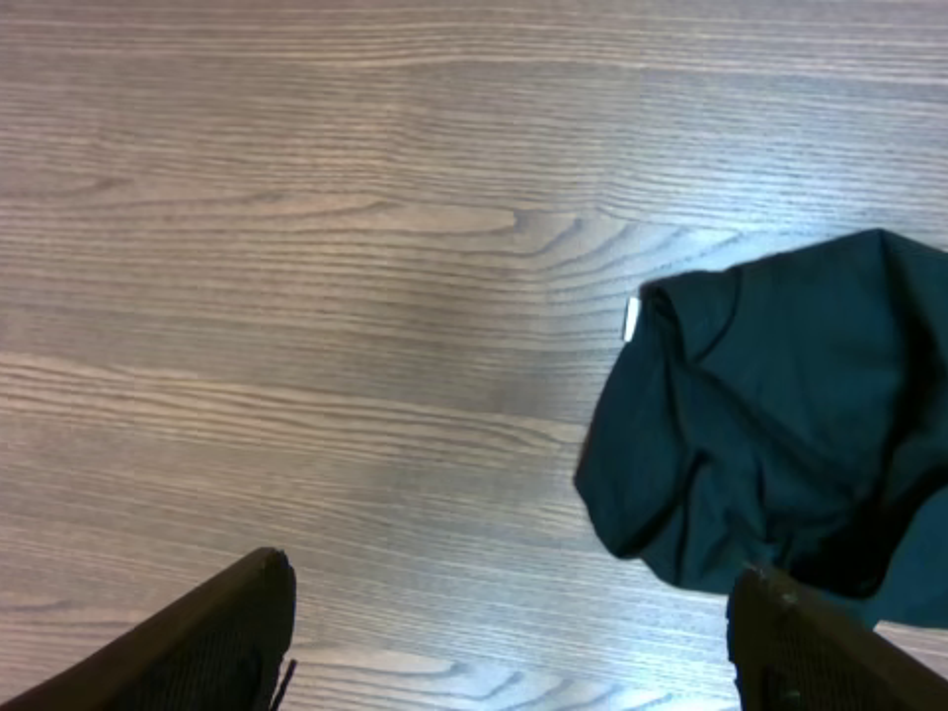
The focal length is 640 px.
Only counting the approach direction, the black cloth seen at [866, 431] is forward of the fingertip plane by 22.9 cm.
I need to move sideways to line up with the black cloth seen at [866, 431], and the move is 19.4 cm right.
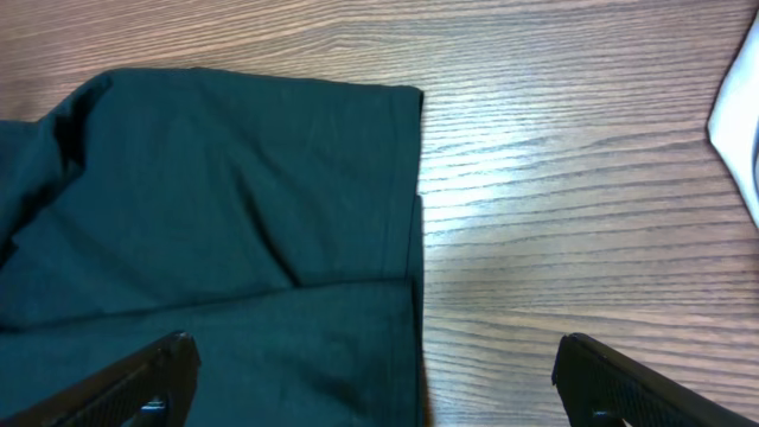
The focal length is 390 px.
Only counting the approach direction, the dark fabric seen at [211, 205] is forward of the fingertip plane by 22.3 cm.
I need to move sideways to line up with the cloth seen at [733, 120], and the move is 21.6 cm right.
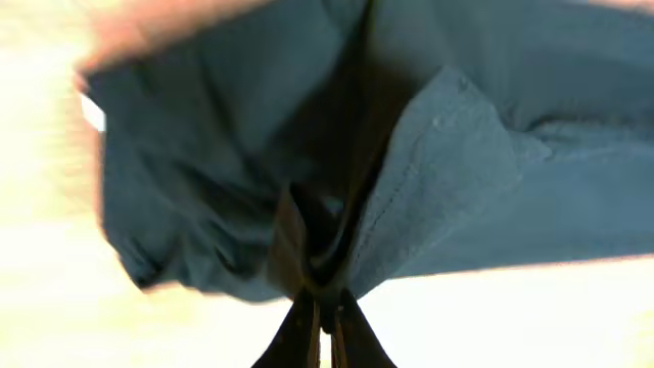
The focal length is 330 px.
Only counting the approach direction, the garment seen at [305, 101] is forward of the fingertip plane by 16.0 cm.
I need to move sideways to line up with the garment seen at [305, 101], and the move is 1.6 cm left.
